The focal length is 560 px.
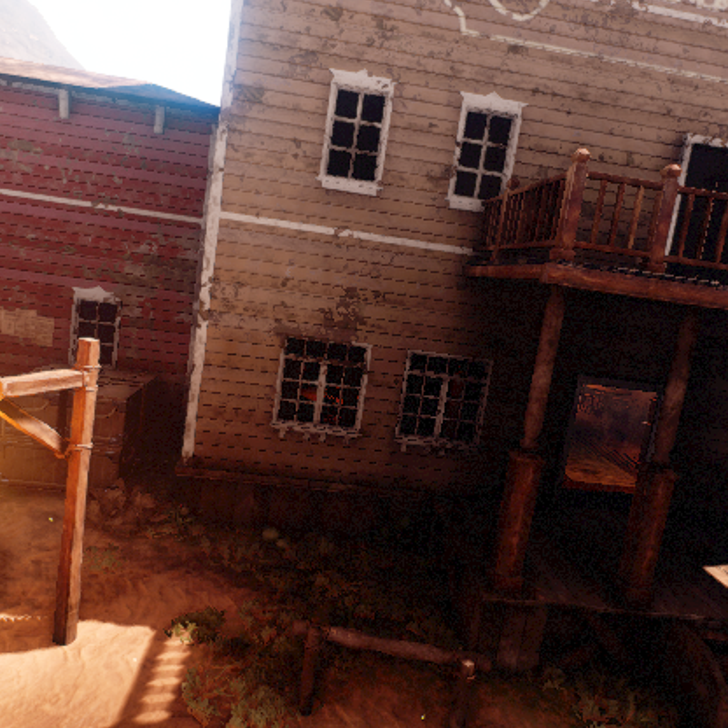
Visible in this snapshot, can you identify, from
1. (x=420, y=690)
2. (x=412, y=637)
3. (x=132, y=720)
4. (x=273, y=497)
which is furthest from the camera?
(x=273, y=497)

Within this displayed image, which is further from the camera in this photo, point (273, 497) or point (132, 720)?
point (273, 497)

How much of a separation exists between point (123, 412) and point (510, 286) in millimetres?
6819

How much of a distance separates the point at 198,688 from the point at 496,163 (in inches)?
734

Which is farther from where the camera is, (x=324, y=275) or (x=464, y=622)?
(x=324, y=275)

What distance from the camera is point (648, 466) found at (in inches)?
271

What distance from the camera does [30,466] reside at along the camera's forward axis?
9523mm

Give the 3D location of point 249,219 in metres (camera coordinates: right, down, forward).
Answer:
(-1.75, -2.21, 8.38)

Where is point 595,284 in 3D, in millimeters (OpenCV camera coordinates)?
(2354, -823, 5739)

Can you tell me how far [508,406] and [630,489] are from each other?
3.96 m

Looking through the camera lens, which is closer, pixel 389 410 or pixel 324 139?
pixel 324 139

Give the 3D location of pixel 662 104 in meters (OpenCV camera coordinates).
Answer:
(4.66, -4.09, 8.74)

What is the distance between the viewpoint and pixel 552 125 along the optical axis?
28.3ft

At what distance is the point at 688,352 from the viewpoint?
656cm

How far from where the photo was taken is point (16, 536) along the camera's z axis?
8.12m

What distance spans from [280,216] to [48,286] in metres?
5.72

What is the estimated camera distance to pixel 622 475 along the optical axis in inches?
478

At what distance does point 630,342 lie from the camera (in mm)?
9369

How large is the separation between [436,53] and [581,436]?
419 inches

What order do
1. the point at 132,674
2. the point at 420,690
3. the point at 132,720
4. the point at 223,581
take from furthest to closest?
1. the point at 223,581
2. the point at 420,690
3. the point at 132,674
4. the point at 132,720

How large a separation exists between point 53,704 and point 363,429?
17.3ft

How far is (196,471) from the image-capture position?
29.2 feet

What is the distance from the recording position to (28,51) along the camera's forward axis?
7502 centimetres
